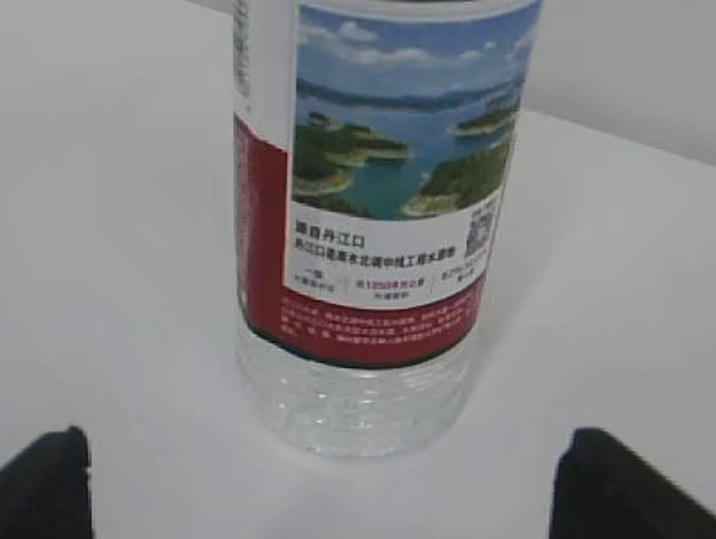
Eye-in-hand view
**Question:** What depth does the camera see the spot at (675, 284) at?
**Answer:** 0.302 m.

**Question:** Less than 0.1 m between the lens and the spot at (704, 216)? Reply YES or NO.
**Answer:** NO.

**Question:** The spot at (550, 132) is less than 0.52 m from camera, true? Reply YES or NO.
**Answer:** YES.

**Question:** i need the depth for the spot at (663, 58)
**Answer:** 0.371 m.

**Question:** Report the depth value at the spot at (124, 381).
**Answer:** 0.246 m.

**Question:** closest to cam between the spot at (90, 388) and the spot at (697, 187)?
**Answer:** The spot at (90, 388).

